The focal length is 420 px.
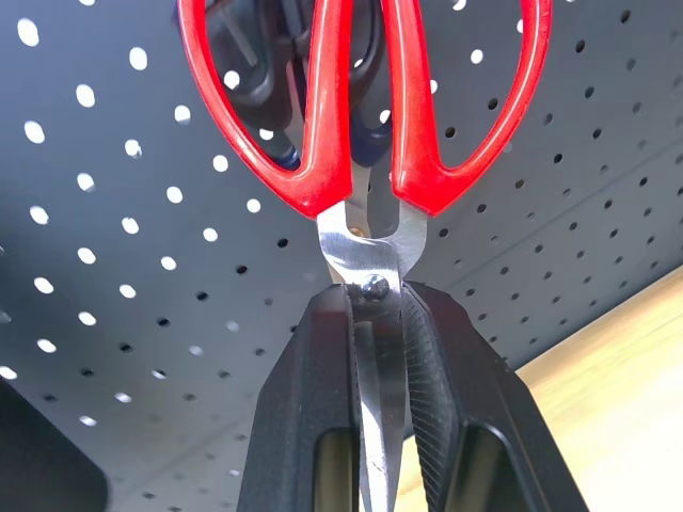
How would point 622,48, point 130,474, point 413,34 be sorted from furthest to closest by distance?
point 130,474, point 622,48, point 413,34

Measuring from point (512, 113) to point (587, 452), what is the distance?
227 millimetres

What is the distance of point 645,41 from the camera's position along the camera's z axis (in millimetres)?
193

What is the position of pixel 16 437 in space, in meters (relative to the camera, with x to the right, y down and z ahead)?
(-0.125, 0.070, 0.160)

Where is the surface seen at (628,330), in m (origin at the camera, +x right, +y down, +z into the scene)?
(0.186, 0.047, 0.270)

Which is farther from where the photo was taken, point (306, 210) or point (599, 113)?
point (599, 113)

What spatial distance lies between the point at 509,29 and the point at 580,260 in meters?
0.149

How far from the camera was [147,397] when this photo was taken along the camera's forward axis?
22.9 cm

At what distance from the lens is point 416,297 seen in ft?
0.287

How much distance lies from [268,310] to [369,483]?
0.415 ft

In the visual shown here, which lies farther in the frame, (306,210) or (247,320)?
(247,320)

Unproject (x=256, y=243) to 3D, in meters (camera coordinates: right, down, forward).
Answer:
(-0.039, -0.006, 0.192)

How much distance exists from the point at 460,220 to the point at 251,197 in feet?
0.352

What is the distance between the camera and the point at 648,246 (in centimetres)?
26.5

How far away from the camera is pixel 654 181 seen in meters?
0.239

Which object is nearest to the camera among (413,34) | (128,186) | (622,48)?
(413,34)

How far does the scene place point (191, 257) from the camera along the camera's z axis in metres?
0.188

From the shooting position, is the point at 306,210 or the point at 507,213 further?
the point at 507,213

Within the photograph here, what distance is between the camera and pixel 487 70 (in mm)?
180

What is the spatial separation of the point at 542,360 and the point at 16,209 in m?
0.304

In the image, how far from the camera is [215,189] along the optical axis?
0.174 m

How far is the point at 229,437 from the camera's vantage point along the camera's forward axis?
26.4 cm

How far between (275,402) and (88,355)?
0.184m
